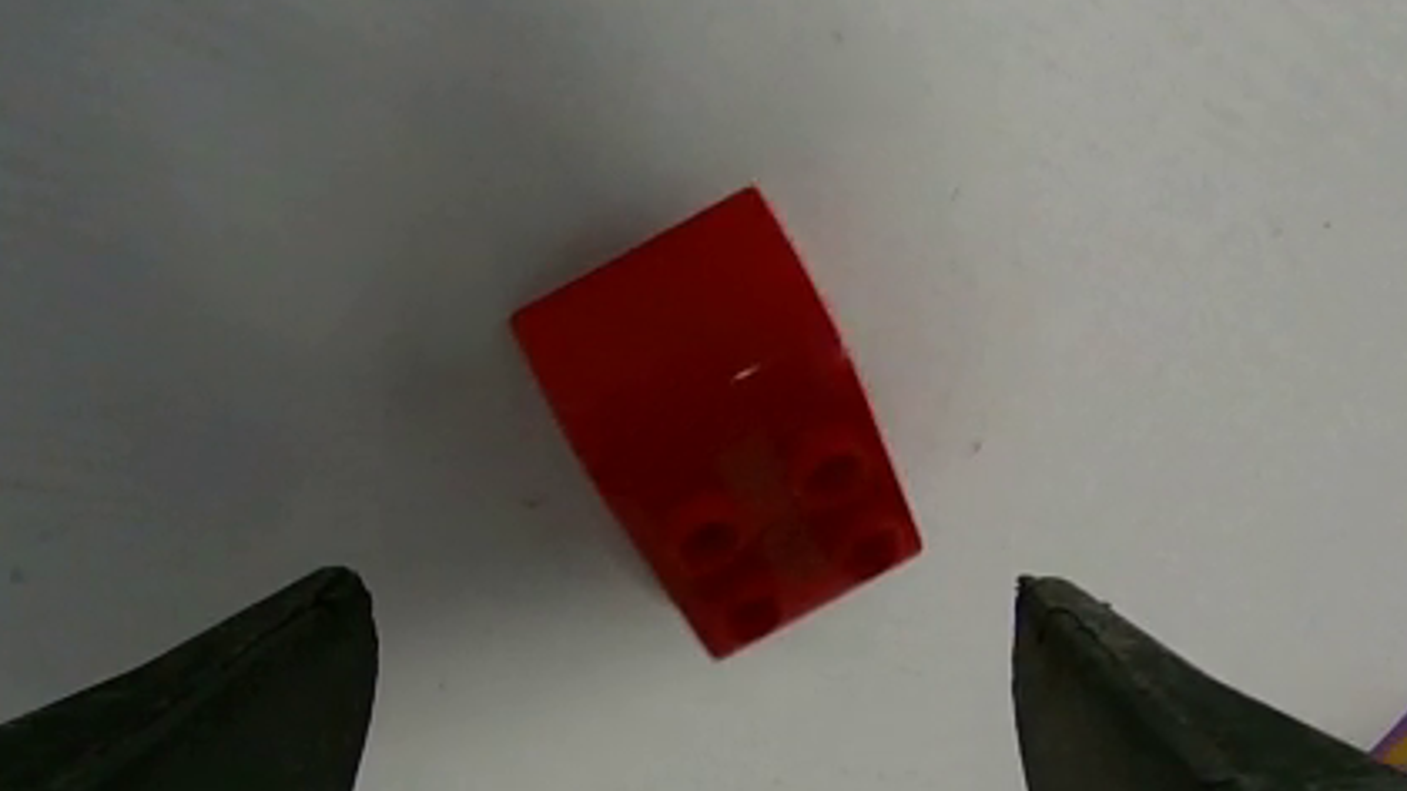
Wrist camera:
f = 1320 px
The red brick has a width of 3.1cm.
